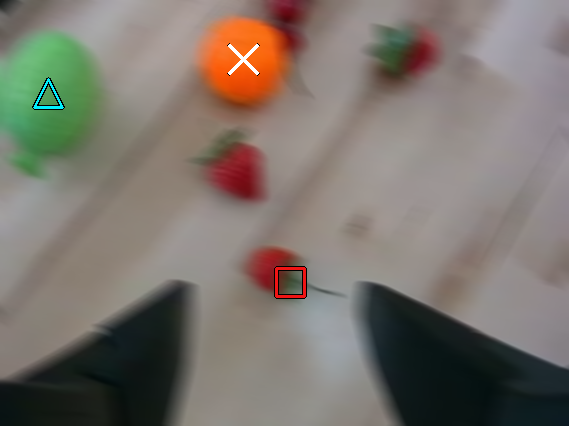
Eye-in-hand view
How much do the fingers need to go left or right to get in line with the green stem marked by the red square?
Should be 0.7 inches to the right.
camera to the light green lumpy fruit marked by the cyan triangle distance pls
8.6 inches, roughly.
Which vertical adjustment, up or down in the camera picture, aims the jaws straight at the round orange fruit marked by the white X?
Up from the camera's view.
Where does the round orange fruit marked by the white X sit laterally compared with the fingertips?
0.4 inches to the left.
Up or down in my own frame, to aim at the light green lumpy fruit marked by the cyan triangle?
Up in the wrist-cam view.
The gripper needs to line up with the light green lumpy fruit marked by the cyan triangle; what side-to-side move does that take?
Probably 4.5 inches to the left.
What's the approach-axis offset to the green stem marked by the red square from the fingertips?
Roughly 4.6 inches.
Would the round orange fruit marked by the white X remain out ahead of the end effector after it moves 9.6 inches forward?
No
